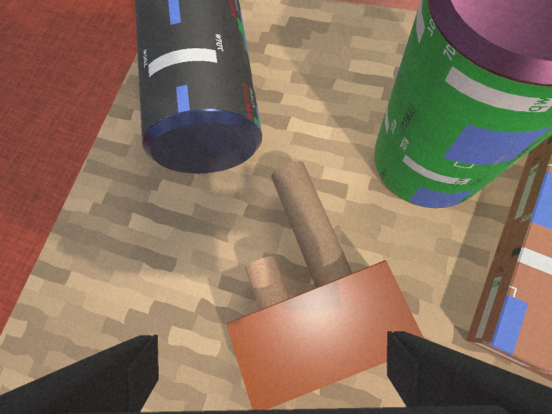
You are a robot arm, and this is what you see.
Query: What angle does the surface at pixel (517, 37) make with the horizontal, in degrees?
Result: 0
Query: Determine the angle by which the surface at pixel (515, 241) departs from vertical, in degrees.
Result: 0
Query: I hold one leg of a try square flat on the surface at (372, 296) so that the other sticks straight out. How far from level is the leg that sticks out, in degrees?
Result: 90
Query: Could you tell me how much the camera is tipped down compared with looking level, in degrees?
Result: 72
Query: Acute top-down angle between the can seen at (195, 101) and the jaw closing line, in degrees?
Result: 81
